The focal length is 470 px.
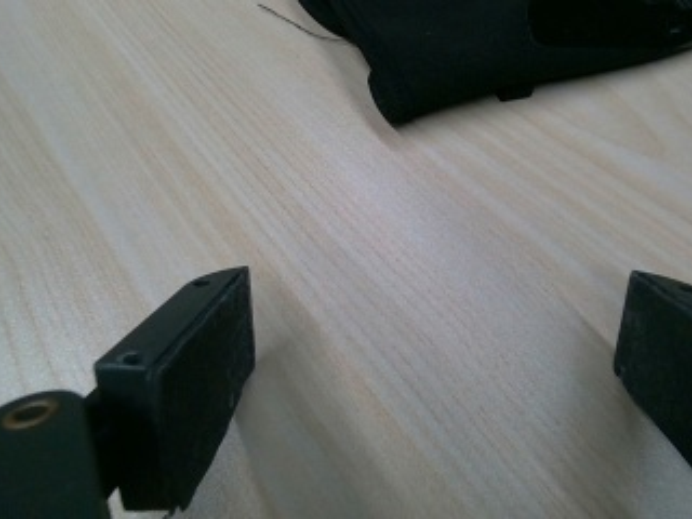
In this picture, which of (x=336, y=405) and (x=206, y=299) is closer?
(x=206, y=299)

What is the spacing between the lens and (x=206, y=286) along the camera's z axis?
3.32 inches

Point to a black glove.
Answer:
(535, 42)

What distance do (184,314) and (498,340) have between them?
0.220 ft

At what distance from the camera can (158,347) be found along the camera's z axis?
0.214 ft

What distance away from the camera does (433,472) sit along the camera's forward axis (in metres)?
0.093

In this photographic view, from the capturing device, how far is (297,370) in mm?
105

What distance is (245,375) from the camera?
0.100 m

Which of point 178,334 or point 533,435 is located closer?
point 178,334

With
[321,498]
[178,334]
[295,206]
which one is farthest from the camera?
[295,206]

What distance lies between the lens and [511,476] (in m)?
0.092

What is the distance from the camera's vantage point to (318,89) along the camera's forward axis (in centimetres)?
14.7

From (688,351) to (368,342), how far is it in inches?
2.44

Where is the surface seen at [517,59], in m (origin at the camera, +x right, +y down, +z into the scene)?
(0.050, -0.059, 0.133)

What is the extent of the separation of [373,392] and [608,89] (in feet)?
0.383

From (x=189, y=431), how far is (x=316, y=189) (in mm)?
75

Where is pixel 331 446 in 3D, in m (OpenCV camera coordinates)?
(-0.003, 0.038, 0.097)

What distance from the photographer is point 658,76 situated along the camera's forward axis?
0.457ft
